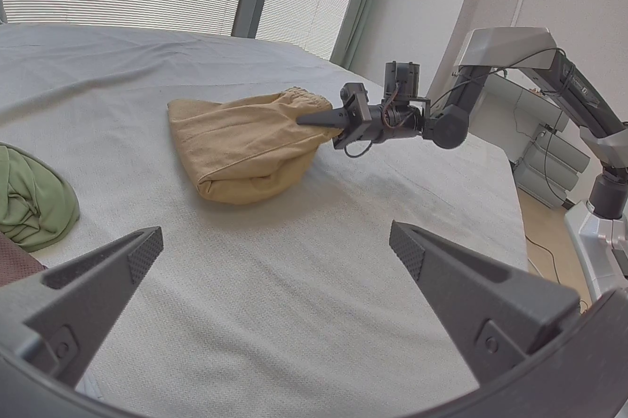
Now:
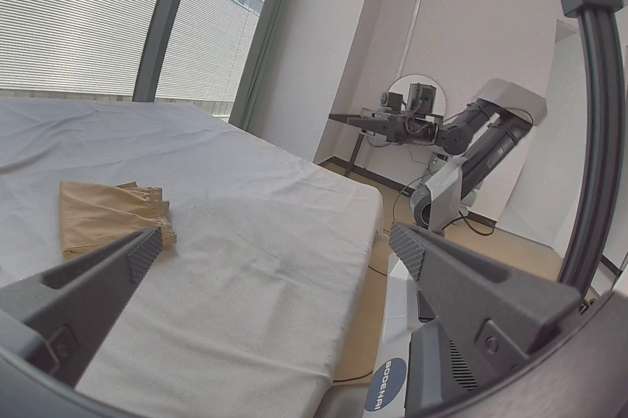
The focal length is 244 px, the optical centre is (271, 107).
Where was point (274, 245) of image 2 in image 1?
[443, 193]
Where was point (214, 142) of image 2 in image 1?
[332, 78]
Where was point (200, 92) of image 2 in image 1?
[301, 34]
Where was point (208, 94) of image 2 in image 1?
[308, 37]
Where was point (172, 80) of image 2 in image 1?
[273, 18]
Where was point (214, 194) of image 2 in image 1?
hidden
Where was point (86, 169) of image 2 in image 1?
[204, 89]
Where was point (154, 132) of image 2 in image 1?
[267, 63]
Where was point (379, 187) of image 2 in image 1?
hidden
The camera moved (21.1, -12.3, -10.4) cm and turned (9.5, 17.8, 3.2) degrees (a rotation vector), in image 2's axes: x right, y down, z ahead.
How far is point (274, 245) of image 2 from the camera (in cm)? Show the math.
Same point in image 1: (443, 193)
Lens distortion: too large to triangulate
Estimated depth ≈ 57.1 cm
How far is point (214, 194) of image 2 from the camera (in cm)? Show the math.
Same point in image 1: hidden, so can't triangulate
Estimated depth ≈ 72.4 cm
